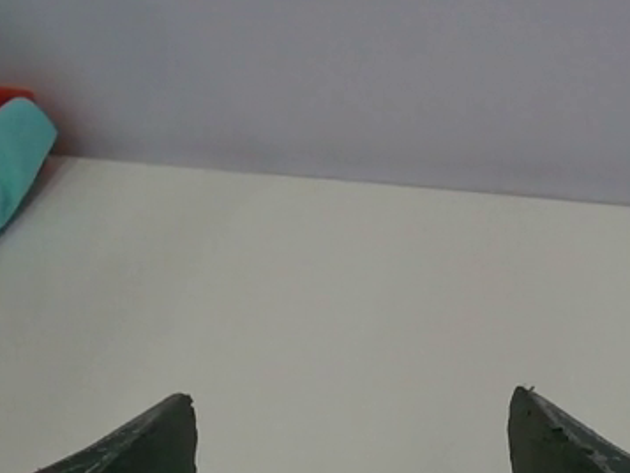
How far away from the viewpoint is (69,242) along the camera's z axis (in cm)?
66.4

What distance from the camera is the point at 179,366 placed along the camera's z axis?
0.511m

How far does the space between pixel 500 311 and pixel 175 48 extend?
38.8 centimetres

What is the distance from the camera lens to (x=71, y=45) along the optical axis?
718 mm

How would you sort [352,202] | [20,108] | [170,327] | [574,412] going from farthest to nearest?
[20,108] > [352,202] > [170,327] > [574,412]

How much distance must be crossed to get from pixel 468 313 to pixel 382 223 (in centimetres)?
13.4

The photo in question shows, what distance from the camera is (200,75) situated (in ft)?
2.224

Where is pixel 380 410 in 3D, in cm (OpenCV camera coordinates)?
(4.3, 11.4, 44.5)

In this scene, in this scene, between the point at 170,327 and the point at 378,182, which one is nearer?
the point at 170,327

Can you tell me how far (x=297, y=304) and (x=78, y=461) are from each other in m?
0.439

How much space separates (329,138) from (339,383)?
0.901ft

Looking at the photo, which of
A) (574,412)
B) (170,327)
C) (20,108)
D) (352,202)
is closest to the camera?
(574,412)

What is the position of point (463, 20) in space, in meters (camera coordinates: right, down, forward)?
(0.115, -0.166, 0.545)

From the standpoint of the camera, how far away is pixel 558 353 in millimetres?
452

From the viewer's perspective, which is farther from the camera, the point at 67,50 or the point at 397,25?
the point at 67,50

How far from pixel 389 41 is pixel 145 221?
0.907ft

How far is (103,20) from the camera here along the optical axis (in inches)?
26.96

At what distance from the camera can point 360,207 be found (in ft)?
2.049

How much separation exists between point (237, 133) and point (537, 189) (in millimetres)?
295

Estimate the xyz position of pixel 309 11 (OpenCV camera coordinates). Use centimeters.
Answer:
(-0.3, -18.3, 59.3)

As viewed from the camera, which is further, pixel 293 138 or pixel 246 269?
pixel 293 138

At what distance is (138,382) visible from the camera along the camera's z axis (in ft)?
1.660

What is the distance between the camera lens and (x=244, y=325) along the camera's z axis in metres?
0.532
